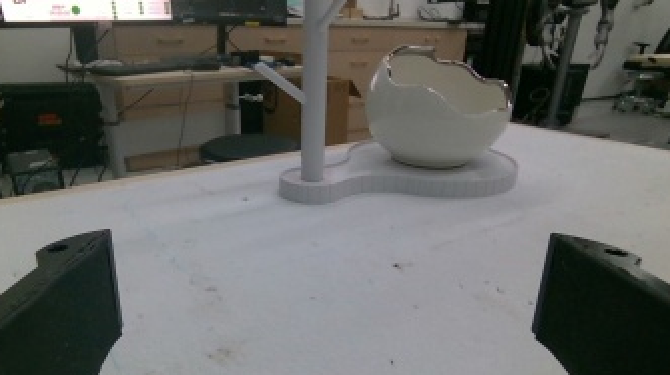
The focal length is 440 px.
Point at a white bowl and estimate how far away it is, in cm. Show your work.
Position in the image: (438, 109)
Edge pixels: (372, 84), (494, 142)
Span in pixels = √((494 − 372)² + (142 − 84)²) = 135 px
True span ≈ 12.1 cm
Depth = focal length × true span / span in pixels = 440 × 12.1 / 135 = 39.4 cm
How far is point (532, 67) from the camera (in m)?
3.244
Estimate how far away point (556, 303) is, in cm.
8.7
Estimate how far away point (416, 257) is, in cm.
28.1
